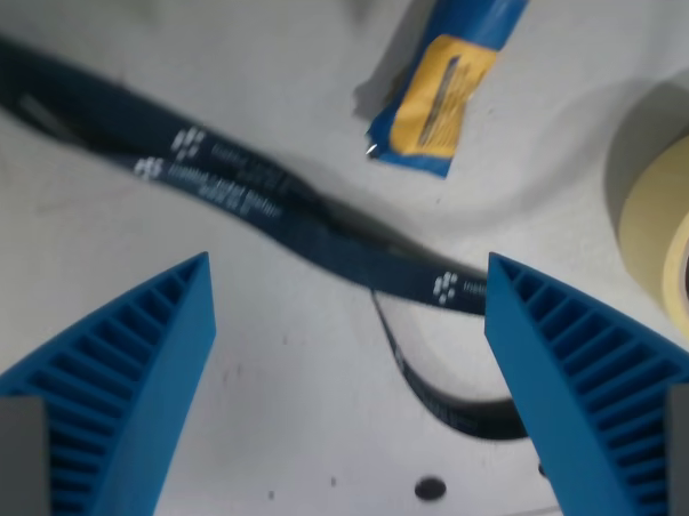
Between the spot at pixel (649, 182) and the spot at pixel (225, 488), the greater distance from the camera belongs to the spot at pixel (225, 488).
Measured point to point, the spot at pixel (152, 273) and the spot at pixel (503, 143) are 17.8 cm apart.
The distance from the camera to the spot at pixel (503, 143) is 31.5 cm.
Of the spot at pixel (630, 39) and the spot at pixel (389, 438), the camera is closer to the spot at pixel (630, 39).
